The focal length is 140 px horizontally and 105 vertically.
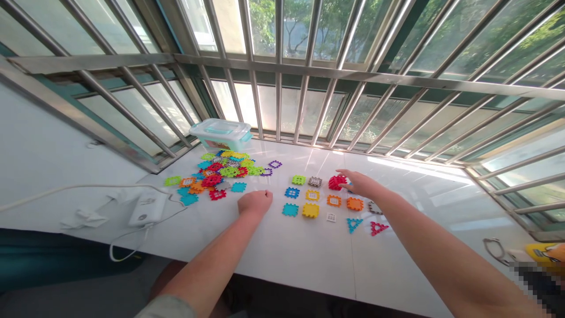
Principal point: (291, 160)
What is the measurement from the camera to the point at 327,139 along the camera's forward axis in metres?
0.79

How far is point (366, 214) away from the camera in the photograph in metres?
0.48

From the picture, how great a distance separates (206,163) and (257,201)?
1.139ft

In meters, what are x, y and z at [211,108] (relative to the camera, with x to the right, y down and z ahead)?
(-0.437, -0.378, 0.747)

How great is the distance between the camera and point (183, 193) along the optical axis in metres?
0.50

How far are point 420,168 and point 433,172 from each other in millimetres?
69

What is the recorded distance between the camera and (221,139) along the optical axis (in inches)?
25.02

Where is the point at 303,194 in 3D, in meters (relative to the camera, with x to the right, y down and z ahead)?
(0.046, 0.169, 0.525)

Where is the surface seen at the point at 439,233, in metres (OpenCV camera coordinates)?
(0.289, 0.186, 0.266)

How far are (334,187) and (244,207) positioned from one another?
34.4cm

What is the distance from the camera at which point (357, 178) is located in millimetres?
430

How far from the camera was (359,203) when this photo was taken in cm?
49.8

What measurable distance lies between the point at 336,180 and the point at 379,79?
0.47 metres

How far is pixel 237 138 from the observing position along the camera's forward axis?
2.032ft

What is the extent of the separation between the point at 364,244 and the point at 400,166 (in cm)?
60.0

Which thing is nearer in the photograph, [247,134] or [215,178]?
[215,178]

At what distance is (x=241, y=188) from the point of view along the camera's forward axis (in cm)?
53.2

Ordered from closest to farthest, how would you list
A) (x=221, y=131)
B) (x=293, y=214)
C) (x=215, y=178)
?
(x=293, y=214) < (x=215, y=178) < (x=221, y=131)

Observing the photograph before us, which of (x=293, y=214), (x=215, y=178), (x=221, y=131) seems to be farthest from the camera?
(x=221, y=131)

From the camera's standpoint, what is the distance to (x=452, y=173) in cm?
71.4

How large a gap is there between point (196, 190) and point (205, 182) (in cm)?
4.6
